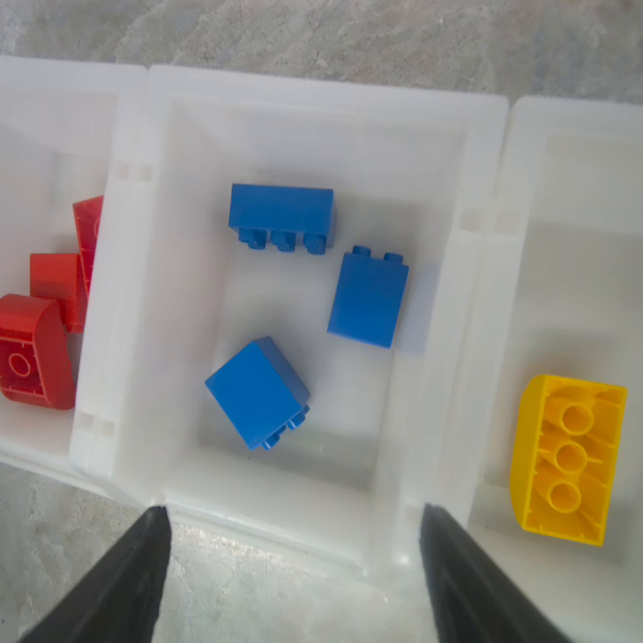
Query: For grasp planning purposes, which is wider in reality, the blue brick @ (281,215) or the yellow lego @ (570,411)?
Result: the yellow lego
Query: If the yellow lego @ (570,411) were picked up and set down at the blue lego @ (259,391), which way would it have moved across the image: left or right?
Result: left
Query: Imagine someone sliding the yellow lego @ (570,411) over to the blue brick @ (281,215). Right or left, in the image?
Result: left
Query: For the blue brick @ (281,215) to reach the blue lego @ (259,391), which vertical direction in the image does it need to move?
Result: down
Query: Up or down in the image: which way must the blue brick @ (281,215) move to reach the yellow lego @ (570,411)?
Result: down
